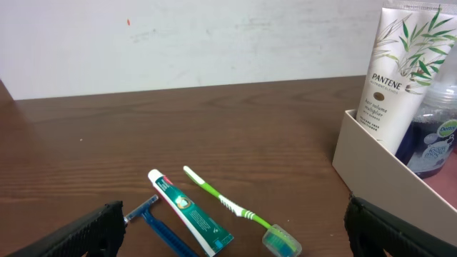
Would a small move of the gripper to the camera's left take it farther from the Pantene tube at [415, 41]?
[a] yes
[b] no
a
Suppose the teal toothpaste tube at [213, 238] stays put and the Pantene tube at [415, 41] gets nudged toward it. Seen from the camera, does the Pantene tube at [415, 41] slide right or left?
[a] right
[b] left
b
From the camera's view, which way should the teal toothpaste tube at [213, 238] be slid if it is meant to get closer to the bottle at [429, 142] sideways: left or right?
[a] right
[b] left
a
